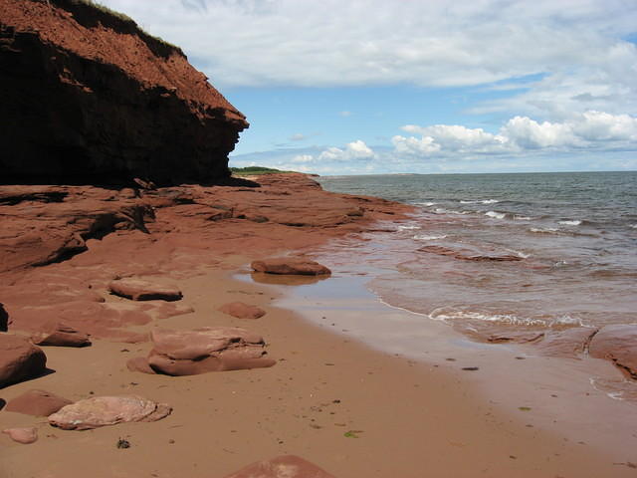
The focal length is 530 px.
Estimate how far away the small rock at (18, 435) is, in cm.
376.6
